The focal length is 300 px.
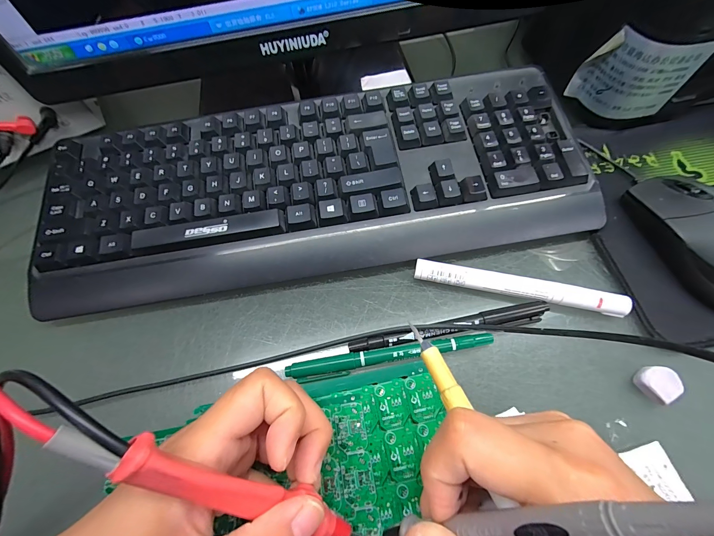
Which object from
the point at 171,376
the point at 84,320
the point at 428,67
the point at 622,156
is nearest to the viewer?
the point at 171,376

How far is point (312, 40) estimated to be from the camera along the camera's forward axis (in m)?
0.25

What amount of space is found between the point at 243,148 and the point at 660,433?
0.35 metres

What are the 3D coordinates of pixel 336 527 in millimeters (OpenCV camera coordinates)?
(-10, 120, 139)

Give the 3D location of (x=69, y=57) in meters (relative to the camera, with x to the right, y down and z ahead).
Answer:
(-0.225, -0.165, 0.236)

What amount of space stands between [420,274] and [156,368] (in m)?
0.20

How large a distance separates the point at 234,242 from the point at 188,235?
3.3cm

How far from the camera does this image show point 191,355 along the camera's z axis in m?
0.22

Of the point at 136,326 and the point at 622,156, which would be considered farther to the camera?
the point at 622,156

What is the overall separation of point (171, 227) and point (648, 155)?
40.8 centimetres

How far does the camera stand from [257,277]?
234 mm

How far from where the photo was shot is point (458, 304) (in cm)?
22.2

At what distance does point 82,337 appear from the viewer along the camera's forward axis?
233 millimetres

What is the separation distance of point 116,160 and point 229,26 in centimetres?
14.3

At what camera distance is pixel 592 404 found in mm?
192

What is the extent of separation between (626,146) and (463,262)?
0.19 metres

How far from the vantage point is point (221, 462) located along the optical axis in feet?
0.40

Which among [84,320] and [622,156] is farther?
[622,156]

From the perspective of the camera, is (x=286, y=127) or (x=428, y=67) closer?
(x=286, y=127)

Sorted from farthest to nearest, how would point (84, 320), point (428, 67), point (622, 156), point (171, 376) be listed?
point (428, 67), point (622, 156), point (84, 320), point (171, 376)

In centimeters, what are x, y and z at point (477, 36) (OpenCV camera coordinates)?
(14.9, -28.6, 37.4)

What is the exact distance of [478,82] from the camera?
270mm

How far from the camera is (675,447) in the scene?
17.9 centimetres
